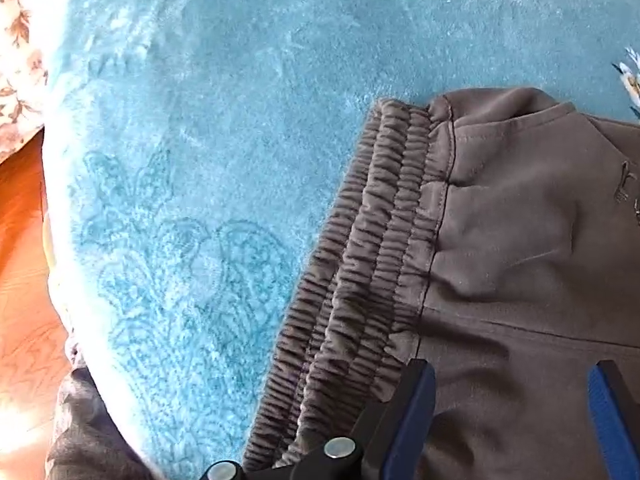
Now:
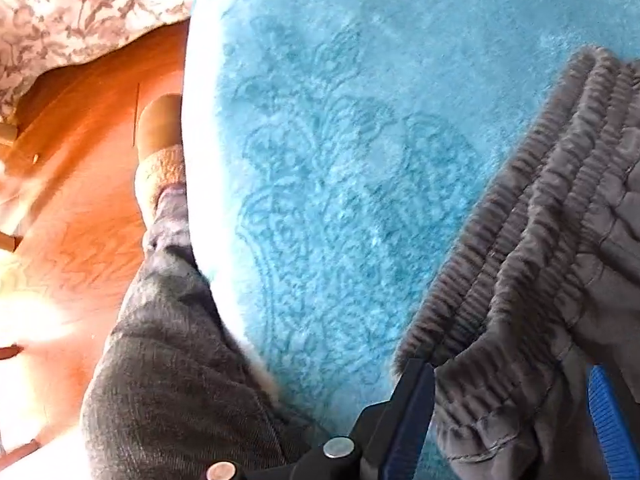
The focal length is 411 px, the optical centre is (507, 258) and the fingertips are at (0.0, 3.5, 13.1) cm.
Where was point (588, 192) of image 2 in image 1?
[394, 266]
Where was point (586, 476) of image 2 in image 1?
out of view
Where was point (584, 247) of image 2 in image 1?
[398, 324]
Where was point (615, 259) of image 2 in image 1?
[438, 325]
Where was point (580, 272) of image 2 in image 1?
[395, 352]
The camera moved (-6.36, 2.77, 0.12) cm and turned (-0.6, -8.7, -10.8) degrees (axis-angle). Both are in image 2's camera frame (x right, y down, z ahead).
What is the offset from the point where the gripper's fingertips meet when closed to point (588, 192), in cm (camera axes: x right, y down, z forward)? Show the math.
Same point in image 1: (394, 266)
Lens distortion: small
With the camera's turn undone = (394, 266) rotated by (0.6, 8.7, 10.8) degrees = (459, 247)
Parallax in x = 459 - 588 = -129 px
Pixels from centre = 459 - 507 = -48 px
Depth = (focal length * move right - pixels from centre * move ahead) / parallax = (411 * (-6.36) - (-48) * 0.12) / (-129) = (-2613.96 - (-5.76)) / (-129) = -2608.2 / (-129) = 20.2 cm
Right of the camera = (x - centre x) * depth / focal length = (588 - 507) * 20.2 / 411 = 4.0 cm
Down from the camera = (y - centre y) * depth / focal length = (192 - 258) * 20.2 / 411 = -3.2 cm
From the fingertips = (right, down, depth) - fingertips = (4.0, -3.2, 20.2) - (0.0, 3.5, 13.1) = (4.0, -6.7, 7.1) cm
If I closed now, would that point be between the fingertips? no
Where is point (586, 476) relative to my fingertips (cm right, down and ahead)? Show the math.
Same point in image 1: out of view, so can't triangulate
Estimated depth: about 16.5 cm
Right of the camera: about 3.6 cm
Down from the camera: about 9.9 cm
From the fingertips = (right, down, depth) - fingertips = (3.6, 9.9, 16.5) - (0.0, 3.5, 13.1) = (3.6, 6.4, 3.4) cm
If I closed now, would that point be between the fingertips? no
